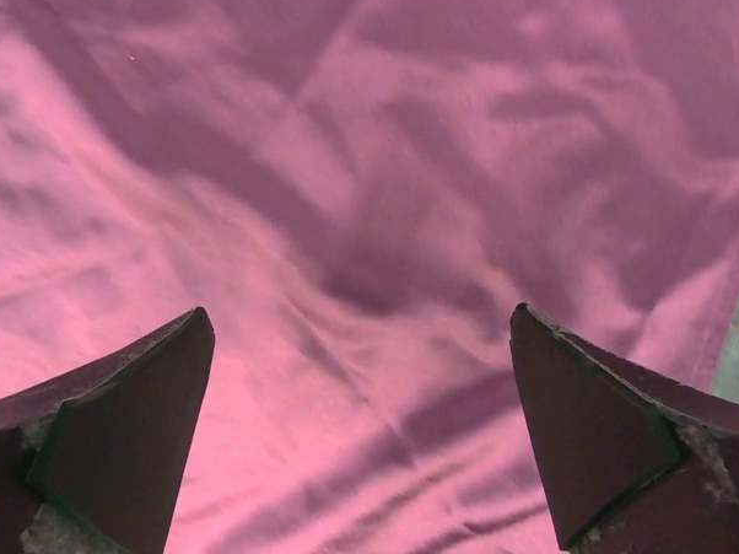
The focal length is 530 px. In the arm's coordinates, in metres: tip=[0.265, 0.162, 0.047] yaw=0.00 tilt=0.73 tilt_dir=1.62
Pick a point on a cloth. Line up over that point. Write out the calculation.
Cloth: pixel (351, 154)
Spot straight below the gripper: (365, 291)
Gap right in the picture ≈ -0.004 m
Gap up in the picture ≈ 0.048 m
Picture right, in the arm's axes = (cos(yaw), sin(yaw)) = (cos(0.00), sin(0.00)) = (1.000, 0.000)
Picture up, in the arm's axes = (-sin(yaw), cos(yaw)) = (0.000, 1.000)
Move = gap right · picture right + gap up · picture up = -0.004 · (1.000, 0.000) + 0.048 · (0.000, 1.000) = (-0.004, 0.048) m
New position = tip + move = (0.265, 0.162) + (-0.004, 0.048) = (0.261, 0.210) m
Length of the move = √((-0.004)² + 0.048²) = 0.048 m
Lined up before moving (within 0.02 m)? 0.048 ≥ 0.02, so no
